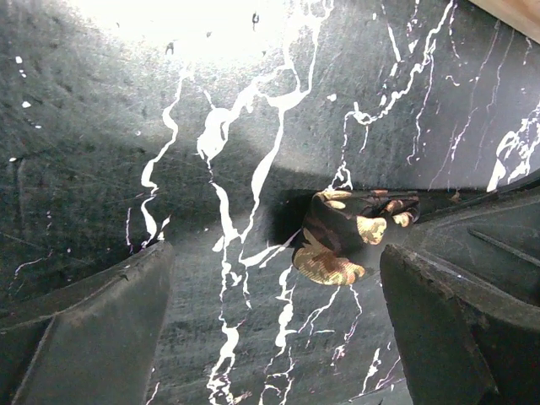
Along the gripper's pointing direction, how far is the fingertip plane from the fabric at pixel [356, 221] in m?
0.011 m
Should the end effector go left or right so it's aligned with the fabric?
right
